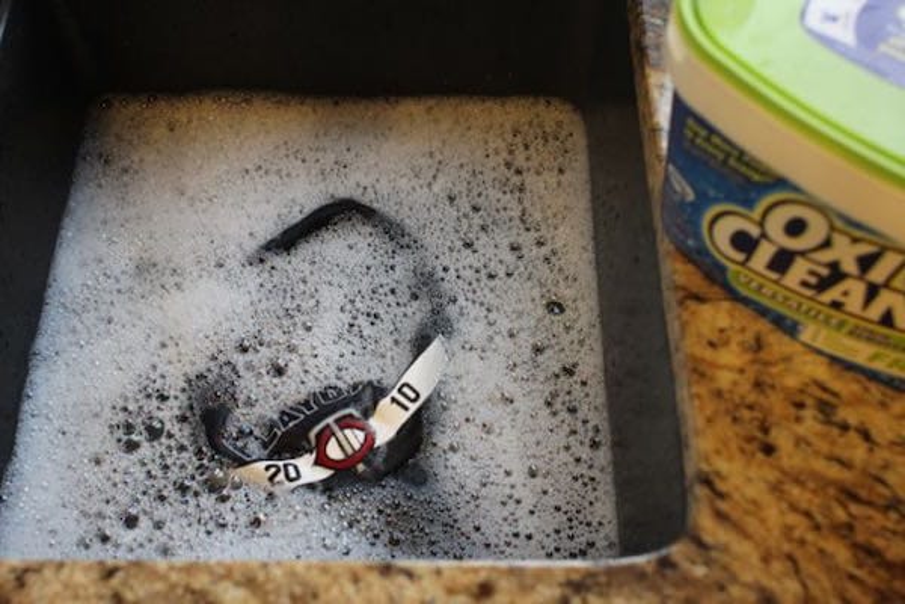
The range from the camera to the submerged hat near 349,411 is 1.064 meters.
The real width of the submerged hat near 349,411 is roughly 0.170 meters.
